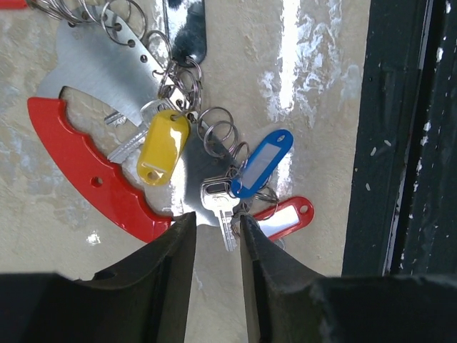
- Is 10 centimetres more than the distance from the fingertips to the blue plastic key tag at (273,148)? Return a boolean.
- true
